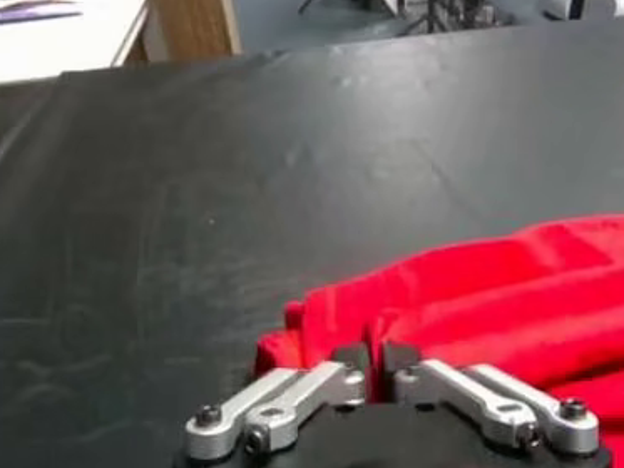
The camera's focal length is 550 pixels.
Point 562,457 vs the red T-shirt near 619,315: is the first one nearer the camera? Yep
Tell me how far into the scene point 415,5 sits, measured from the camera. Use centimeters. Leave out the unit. 316.3
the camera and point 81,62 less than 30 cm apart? Nope
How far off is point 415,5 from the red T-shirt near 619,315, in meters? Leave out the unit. 3.256
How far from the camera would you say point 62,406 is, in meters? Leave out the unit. 0.268
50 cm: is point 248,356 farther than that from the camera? Nope
